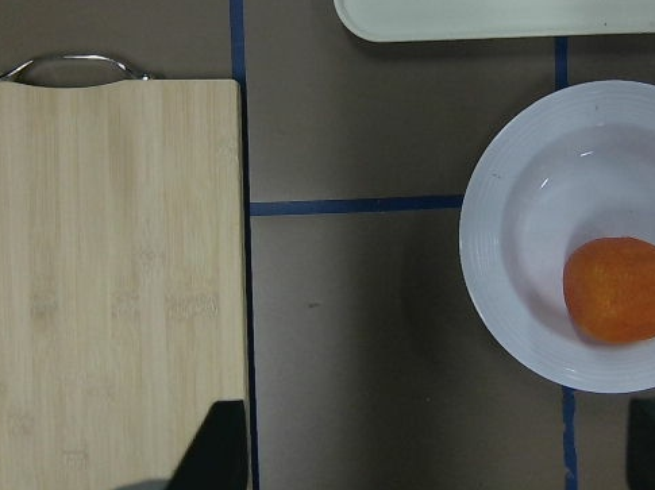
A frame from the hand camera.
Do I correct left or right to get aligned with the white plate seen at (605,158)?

right

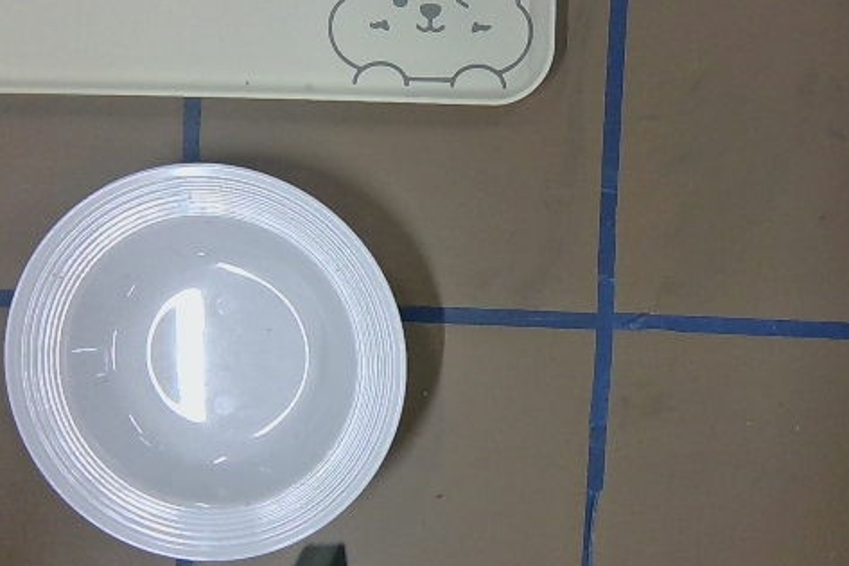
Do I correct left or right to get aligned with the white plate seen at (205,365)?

left

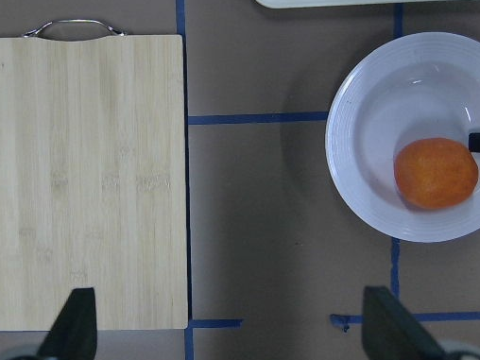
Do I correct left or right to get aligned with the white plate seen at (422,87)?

right

